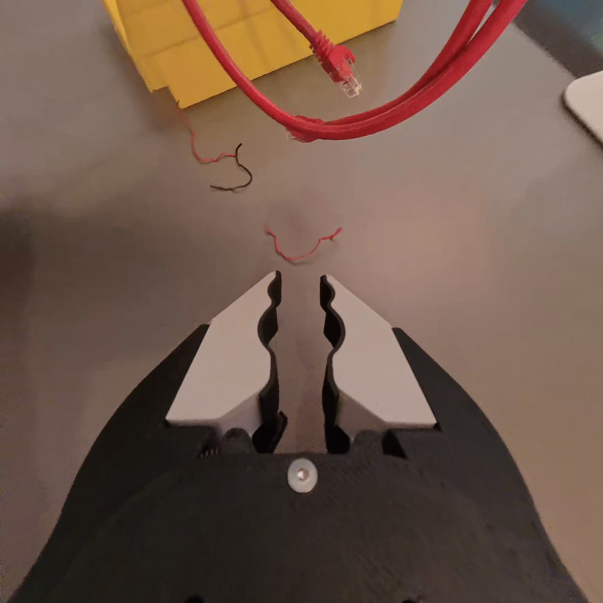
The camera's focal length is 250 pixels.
Measured in 3D, the distance from pixel column 516, row 119 to pixel column 255, row 319 is 31.9 cm.
Measured in 3D, the distance from pixel column 270, row 296 to pixel column 33, row 49 is 46.9 cm.
Of pixel column 270, row 296 and pixel column 33, row 49, the more distant from the viewpoint is pixel column 33, row 49.
From the lens, pixel column 344, row 566 is about 3.9 cm away.
Of the two, pixel column 255, row 319 and pixel column 399, row 400, the farther is pixel column 255, row 319.
The estimated depth of pixel column 516, row 119 from the camera is 23.9 cm.
The depth of pixel column 86, row 293 is 20.7 cm.
